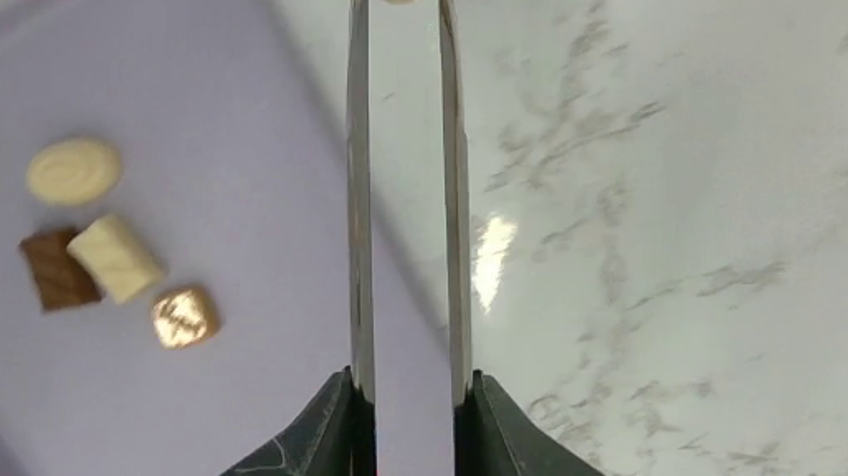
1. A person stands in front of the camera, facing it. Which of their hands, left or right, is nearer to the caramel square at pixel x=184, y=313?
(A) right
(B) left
A
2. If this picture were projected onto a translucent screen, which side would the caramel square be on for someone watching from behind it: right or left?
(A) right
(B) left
A
